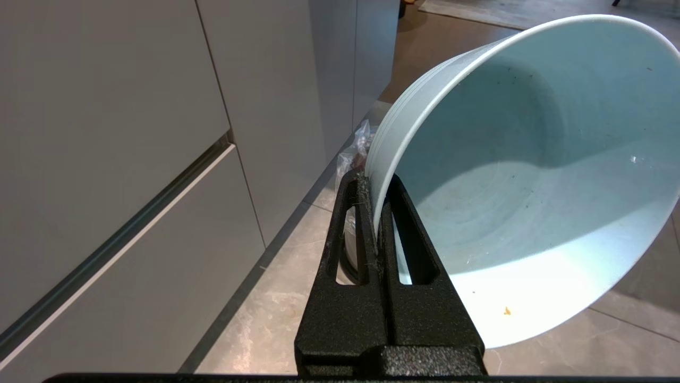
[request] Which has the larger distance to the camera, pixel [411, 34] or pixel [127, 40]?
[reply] Of pixel [411, 34] and pixel [127, 40], the more distant from the viewpoint is pixel [411, 34].
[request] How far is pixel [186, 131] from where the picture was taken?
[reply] From the lens, pixel [186, 131] is about 46.1 cm away.
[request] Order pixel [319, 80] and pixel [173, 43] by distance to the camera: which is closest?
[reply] Looking at pixel [319, 80] and pixel [173, 43], the camera sits closer to pixel [173, 43].
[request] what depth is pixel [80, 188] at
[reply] The estimated depth of pixel [80, 188] from the camera is 35.6 cm.
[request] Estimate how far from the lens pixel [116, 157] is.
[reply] Seen from the camera, pixel [116, 157] lies at a depth of 38.1 cm.
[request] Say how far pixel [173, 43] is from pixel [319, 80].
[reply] The vector from pixel [173, 43] to pixel [319, 80] has a length of 40.3 cm.
